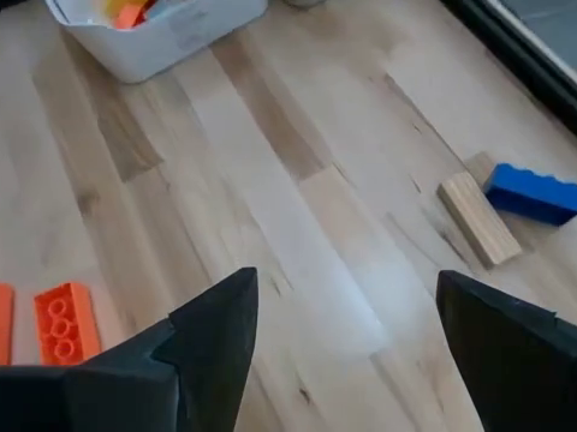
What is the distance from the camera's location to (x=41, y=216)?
1.173ft

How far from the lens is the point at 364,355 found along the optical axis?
27.6cm

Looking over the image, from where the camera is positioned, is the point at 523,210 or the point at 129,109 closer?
the point at 523,210

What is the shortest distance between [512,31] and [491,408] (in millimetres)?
374

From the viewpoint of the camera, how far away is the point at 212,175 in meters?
0.349

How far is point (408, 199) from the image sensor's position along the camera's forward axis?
315mm

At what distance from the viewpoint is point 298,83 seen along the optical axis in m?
0.374

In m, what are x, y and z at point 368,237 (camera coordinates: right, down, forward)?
(0.064, 0.017, 0.308)

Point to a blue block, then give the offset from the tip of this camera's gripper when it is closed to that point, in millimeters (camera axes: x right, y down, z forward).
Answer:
[537,195], offset (163, -35, 161)

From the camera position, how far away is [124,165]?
36.6 cm

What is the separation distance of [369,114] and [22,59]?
0.377 m

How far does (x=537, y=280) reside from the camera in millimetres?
277

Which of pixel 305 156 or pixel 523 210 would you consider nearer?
pixel 523 210

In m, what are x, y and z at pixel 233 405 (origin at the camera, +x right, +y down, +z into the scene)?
(-0.012, 0.041, 0.085)

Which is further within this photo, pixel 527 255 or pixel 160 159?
pixel 160 159

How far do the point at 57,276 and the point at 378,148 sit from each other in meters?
0.292

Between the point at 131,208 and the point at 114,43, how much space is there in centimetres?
14.4

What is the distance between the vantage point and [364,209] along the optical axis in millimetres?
317
